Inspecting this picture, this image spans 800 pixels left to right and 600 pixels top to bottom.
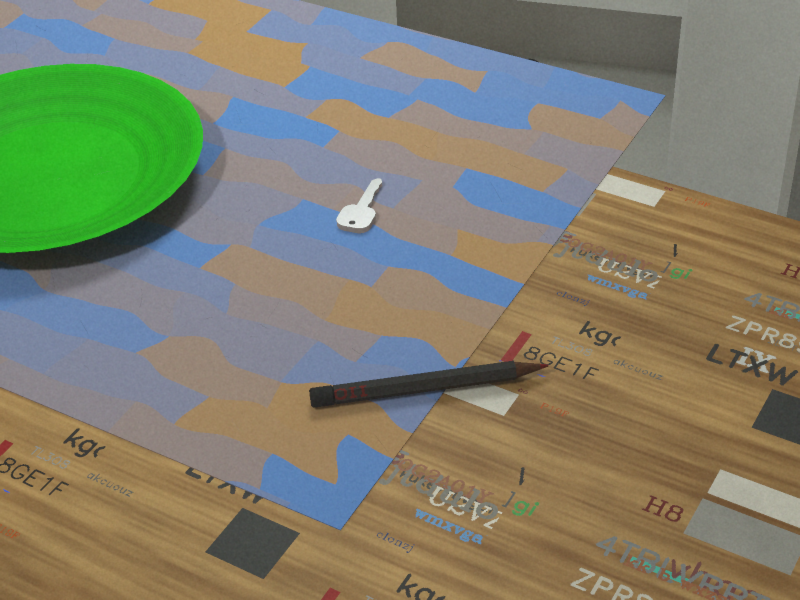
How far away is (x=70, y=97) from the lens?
93.3 centimetres

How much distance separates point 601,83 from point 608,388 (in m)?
0.28

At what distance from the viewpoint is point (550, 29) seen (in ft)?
7.35

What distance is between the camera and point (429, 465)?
2.303 ft

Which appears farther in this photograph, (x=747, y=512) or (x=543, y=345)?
(x=543, y=345)

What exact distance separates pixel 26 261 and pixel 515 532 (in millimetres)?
333

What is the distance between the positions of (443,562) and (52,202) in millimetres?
350

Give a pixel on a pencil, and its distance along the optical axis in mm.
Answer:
[420, 382], 732 mm

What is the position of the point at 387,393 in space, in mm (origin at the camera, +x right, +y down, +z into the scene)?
(-6, 46, 731)

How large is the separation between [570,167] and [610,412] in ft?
0.67

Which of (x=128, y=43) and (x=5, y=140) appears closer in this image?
(x=5, y=140)

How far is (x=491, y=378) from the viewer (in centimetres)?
73.5

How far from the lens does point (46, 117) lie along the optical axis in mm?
927

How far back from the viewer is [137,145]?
90.1cm

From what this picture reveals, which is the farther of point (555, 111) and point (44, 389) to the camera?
point (555, 111)

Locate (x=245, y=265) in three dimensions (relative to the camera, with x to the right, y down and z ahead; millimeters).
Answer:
(-86, -19, 819)

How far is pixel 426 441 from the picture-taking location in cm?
71.4

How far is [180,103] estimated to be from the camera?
907 mm
